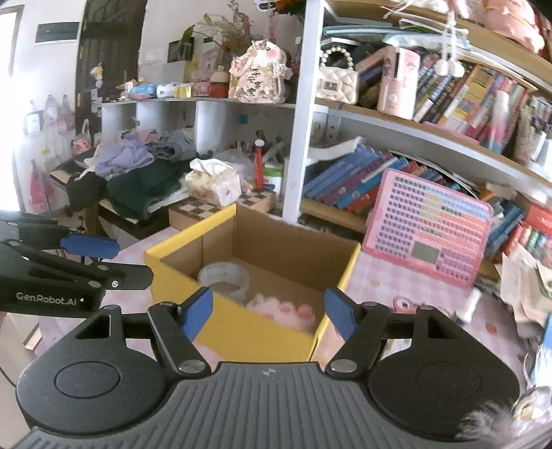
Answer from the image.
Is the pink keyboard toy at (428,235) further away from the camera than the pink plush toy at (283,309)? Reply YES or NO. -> YES.
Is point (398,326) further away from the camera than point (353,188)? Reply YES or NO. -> NO.
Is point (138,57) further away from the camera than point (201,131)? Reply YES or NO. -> YES.
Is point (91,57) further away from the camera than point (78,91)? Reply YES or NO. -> NO.
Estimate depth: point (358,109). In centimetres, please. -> 52.4
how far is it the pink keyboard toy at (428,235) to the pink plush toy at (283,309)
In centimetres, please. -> 43.0
